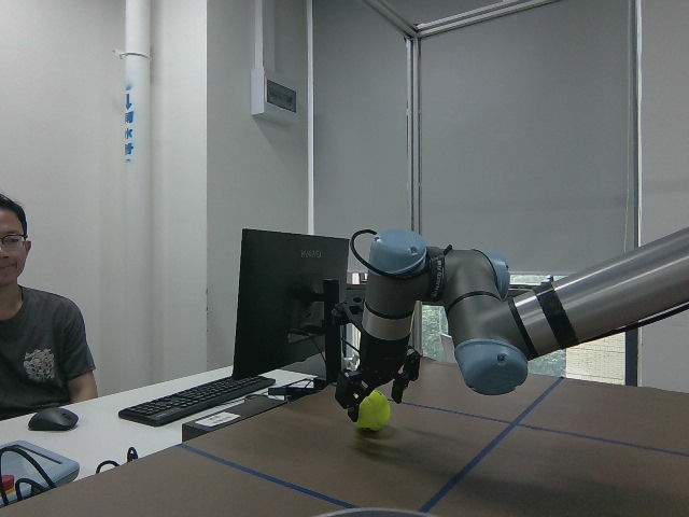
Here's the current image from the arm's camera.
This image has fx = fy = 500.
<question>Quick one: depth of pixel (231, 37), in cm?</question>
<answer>251.2</answer>
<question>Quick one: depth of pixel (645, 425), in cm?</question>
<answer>86.0</answer>
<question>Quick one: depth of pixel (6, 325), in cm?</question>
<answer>141.2</answer>
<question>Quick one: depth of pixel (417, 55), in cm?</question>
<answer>142.7</answer>
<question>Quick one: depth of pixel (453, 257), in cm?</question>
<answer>67.0</answer>
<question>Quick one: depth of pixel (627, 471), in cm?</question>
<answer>68.2</answer>
